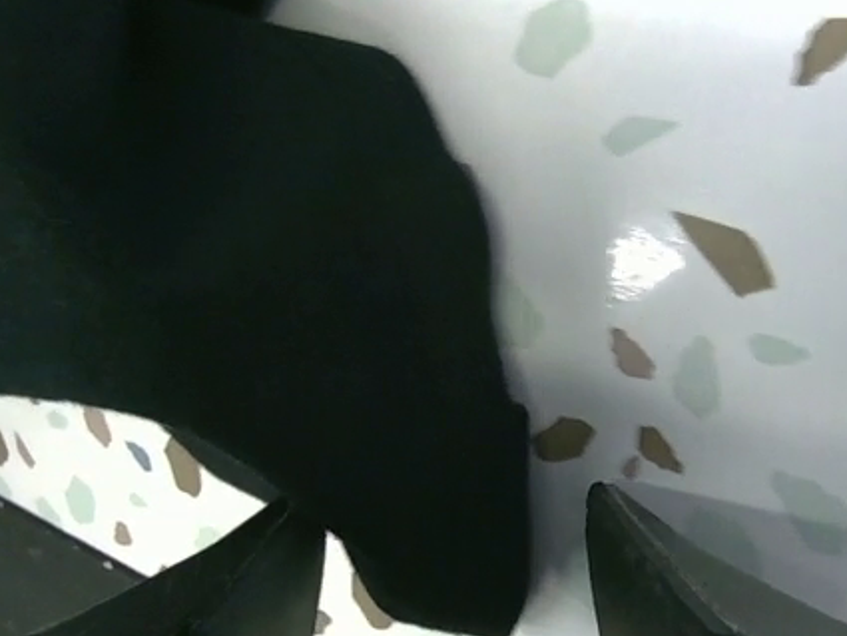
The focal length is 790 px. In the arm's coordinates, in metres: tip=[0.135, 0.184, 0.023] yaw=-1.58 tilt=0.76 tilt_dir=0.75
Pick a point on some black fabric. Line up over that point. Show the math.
Black fabric: at (120, 276)
Where the gripper would land: (454, 503)
Gap right in the image ≈ -0.027 m
Gap up in the image ≈ 0.048 m
Image right, in the arm's axes = (cos(yaw), sin(yaw)) = (cos(-1.58), sin(-1.58)) = (-0.009, -1.000)
Image up, in the arm's axes = (-sin(yaw), cos(yaw)) = (1.000, -0.009)
Move = gap right × image right + gap up × image up = -0.027 × (-0.009, -1.000) + 0.048 × (1.000, -0.009) = (0.048, 0.027) m
New position = tip + move = (0.135, 0.184) + (0.048, 0.027) = (0.183, 0.211) m
Length of the move = √(0.048² + 0.027²) = 0.055 m
Already lined up (within 0.02 m)? 0.055 ≥ 0.02, so no
